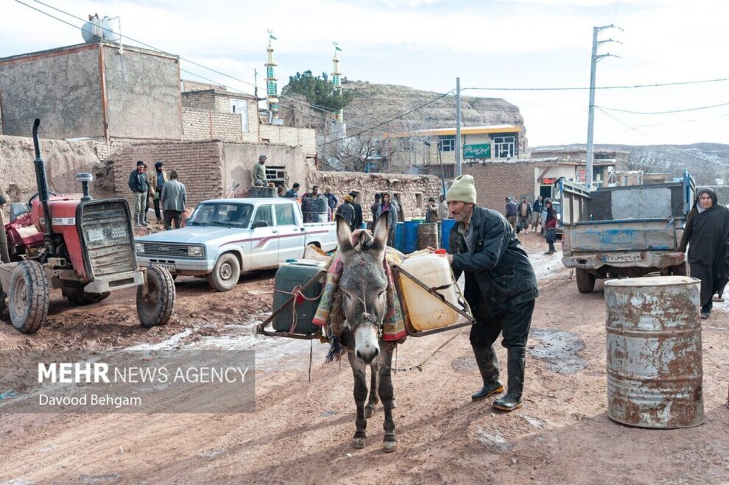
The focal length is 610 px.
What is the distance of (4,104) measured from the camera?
2288 cm

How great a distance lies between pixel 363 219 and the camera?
24.8 meters

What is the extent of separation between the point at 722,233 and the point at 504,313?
203 inches

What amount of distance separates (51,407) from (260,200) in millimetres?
7574

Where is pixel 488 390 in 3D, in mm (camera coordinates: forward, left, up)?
(5684, -1153, -1377)

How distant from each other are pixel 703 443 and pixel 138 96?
20.8m

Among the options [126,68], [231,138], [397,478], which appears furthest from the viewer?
[231,138]

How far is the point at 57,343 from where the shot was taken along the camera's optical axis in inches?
314

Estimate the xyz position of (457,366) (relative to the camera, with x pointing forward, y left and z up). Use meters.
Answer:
(6.90, -1.06, -1.41)

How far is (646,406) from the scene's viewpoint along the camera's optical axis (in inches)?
188

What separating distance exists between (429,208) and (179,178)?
26.3 ft

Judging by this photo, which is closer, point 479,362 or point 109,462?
point 109,462

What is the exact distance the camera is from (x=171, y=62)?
2241cm

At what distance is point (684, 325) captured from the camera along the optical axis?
4.72m

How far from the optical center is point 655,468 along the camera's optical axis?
4227 millimetres

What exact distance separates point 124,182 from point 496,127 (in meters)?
48.6

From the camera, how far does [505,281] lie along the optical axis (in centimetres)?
519

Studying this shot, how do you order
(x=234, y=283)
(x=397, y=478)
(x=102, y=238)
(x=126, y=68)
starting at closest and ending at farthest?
(x=397, y=478), (x=102, y=238), (x=234, y=283), (x=126, y=68)

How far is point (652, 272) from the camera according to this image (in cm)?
1126

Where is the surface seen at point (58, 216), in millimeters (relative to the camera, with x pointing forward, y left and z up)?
(8523, 4279, 365)

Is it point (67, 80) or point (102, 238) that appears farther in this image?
point (67, 80)

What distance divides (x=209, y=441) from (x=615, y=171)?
55513 mm

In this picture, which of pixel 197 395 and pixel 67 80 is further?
pixel 67 80
